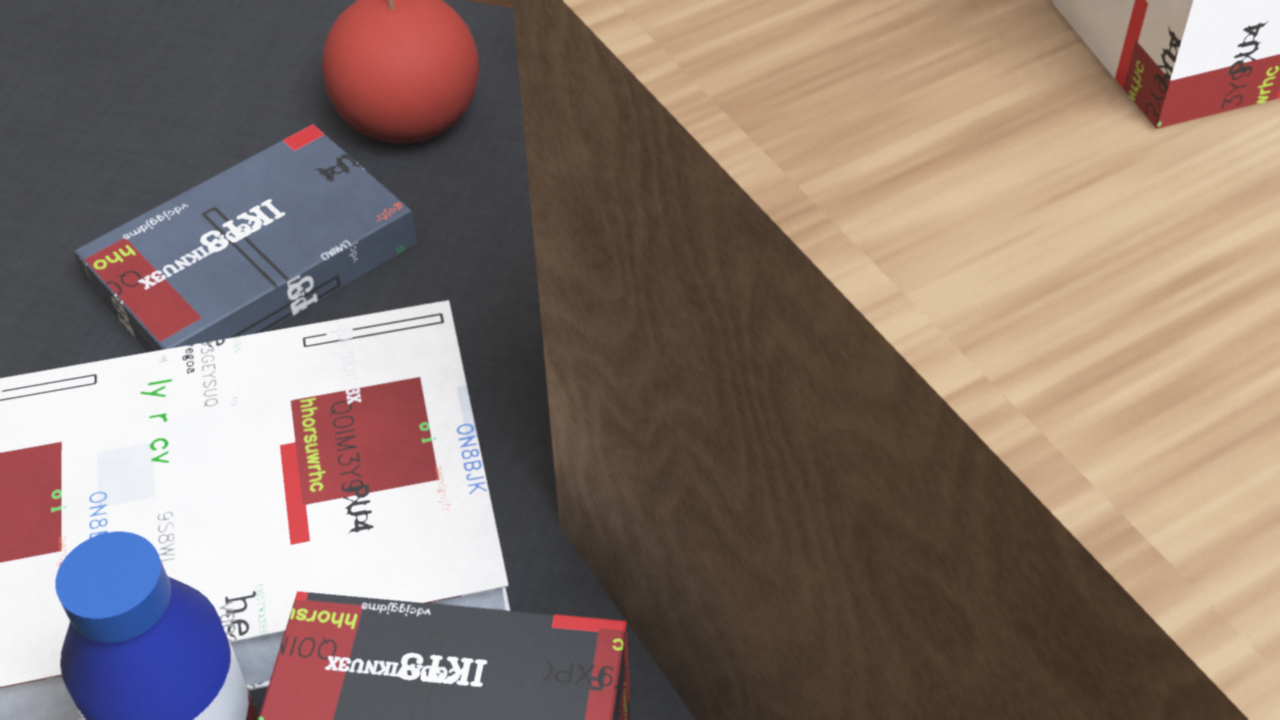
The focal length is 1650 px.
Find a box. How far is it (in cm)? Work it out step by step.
Location: (247, 245)
Edge pixels: (118, 318), (377, 181)
Size in pixels = √((377 - 118)² + (318 - 181)²) = 293 px
Real size ≈ 12.7 cm
Depth = focal length · real size / size in pixels = 1650 · 12.7 / 293 = 71.5 cm
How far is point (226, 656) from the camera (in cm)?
51.0
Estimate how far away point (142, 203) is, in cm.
76.4
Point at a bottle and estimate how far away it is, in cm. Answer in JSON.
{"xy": [143, 638], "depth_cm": 47.9}
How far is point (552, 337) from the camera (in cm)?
54.8
